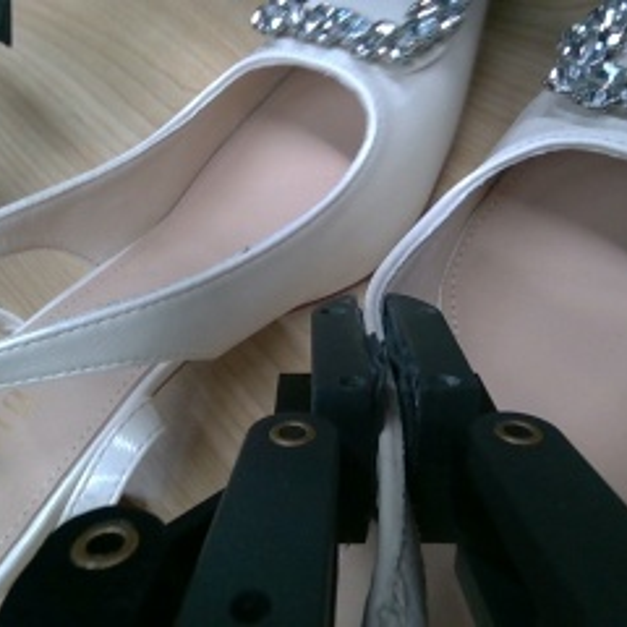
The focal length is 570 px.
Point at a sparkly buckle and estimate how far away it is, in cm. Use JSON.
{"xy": [367, 32], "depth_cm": 13.8}
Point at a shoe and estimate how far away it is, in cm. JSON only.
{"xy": [244, 215], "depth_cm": 16.9}
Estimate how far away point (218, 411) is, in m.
0.17
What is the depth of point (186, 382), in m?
0.18
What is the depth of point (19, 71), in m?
0.28
